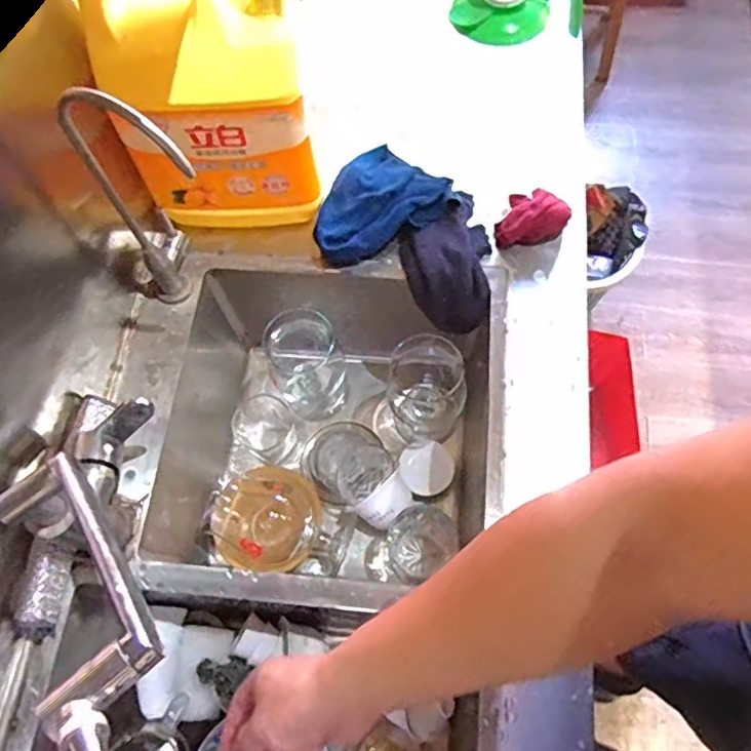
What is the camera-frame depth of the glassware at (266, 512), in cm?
73.1
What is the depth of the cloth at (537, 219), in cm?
69.5
